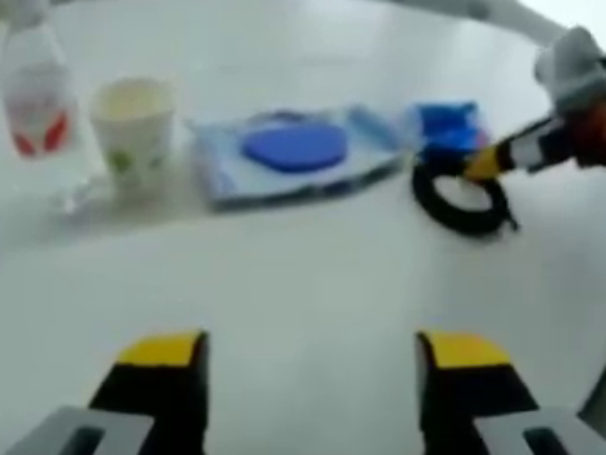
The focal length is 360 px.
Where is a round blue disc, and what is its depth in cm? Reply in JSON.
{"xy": [300, 145], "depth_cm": 33.0}
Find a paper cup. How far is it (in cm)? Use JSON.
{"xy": [132, 112], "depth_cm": 23.0}
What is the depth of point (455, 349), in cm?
9.1
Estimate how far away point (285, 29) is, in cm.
67.1
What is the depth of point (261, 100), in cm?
41.6
